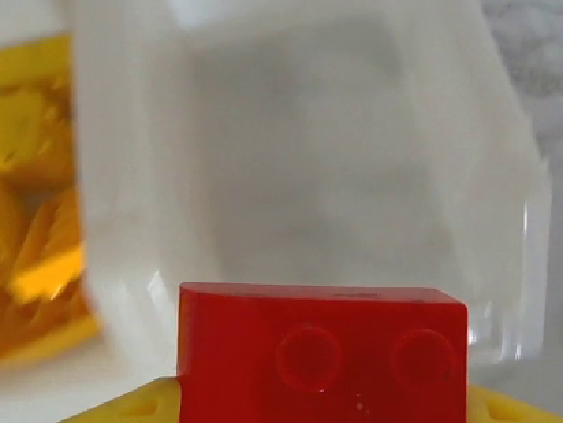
Question: what depth is pixel (431, 110) at
Report lengths in mm.
Answer: 221 millimetres.

Question: Compute the depth of pixel (410, 54) in camera coordinates. Report lengths in mm.
Answer: 236 millimetres.

Question: So how far is pixel (261, 362) from pixel (431, 110)? Report lengths in mm.
Answer: 168 millimetres.

Question: From the camera, how far is pixel (421, 416)? Report lengths in mm.
Answer: 77 millimetres.

Question: I'm trying to figure out if pixel (330, 264) or pixel (261, 362) is closer to the camera. Which?
Answer: Pixel (261, 362).

Question: Is it pixel (156, 43) or pixel (261, 214) that's closer to the camera?
Answer: Pixel (156, 43).

Question: Judging from the image, how far is pixel (261, 214) from pixel (156, 43)? Report lengths in mm.
Answer: 80 millimetres.

Question: Using depth, how far is pixel (410, 54) from pixel (421, 416)? Report lengths in mm.
Answer: 191 millimetres.

